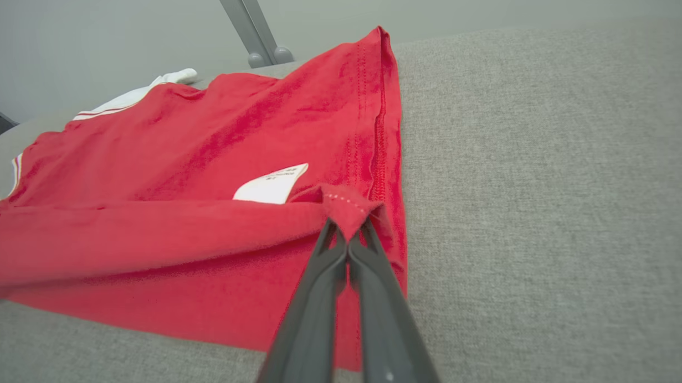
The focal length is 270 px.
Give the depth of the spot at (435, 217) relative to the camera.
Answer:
15.0 centimetres.
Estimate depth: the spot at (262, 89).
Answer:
26.1 centimetres.
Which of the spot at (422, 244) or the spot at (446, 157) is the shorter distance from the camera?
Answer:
The spot at (422, 244).
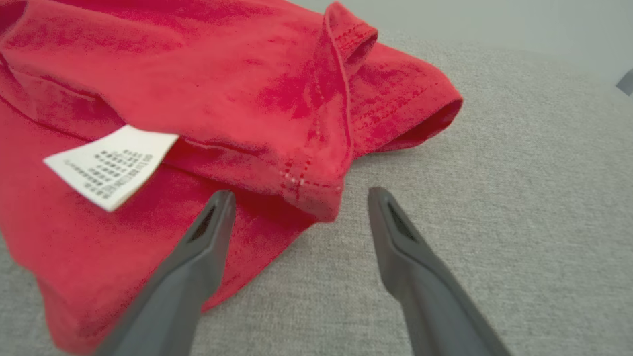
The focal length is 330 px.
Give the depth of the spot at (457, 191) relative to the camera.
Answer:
17.4 centimetres.
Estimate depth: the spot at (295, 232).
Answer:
13.2 centimetres.
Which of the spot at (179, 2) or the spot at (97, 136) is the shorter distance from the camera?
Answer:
The spot at (97, 136).
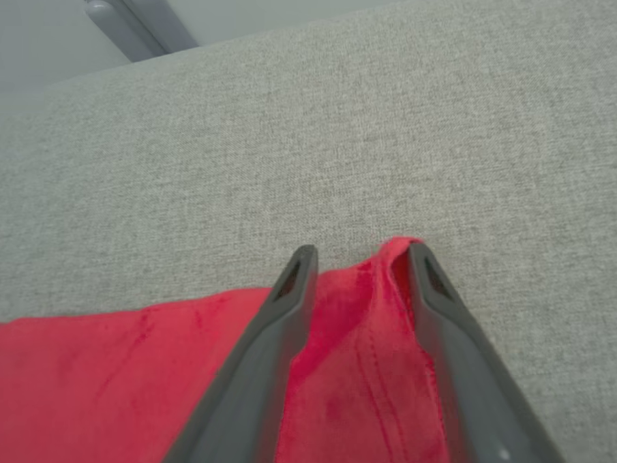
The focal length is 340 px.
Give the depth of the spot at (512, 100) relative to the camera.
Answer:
13.5 centimetres.
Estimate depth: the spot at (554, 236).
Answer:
11.3 centimetres.
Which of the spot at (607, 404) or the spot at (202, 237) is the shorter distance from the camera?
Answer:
The spot at (607, 404).
